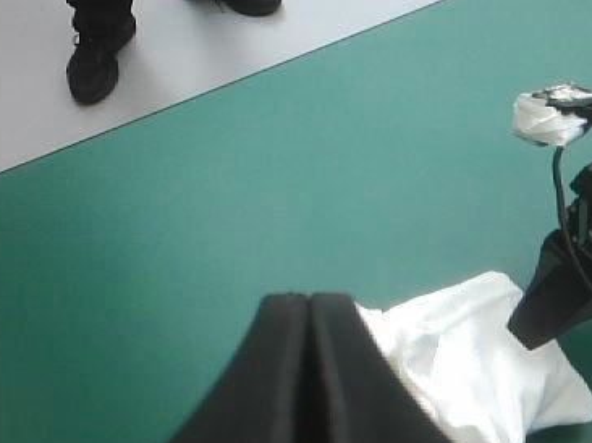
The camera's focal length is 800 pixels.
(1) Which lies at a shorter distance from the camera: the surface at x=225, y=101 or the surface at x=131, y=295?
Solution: surface at x=131, y=295
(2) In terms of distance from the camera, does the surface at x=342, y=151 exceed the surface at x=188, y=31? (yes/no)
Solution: no
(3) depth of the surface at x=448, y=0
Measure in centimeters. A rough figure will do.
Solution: 76
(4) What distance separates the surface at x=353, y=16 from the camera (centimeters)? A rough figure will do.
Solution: 186
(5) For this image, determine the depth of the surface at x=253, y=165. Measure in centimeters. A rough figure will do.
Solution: 68
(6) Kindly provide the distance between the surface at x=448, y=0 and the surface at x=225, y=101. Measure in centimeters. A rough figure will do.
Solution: 24
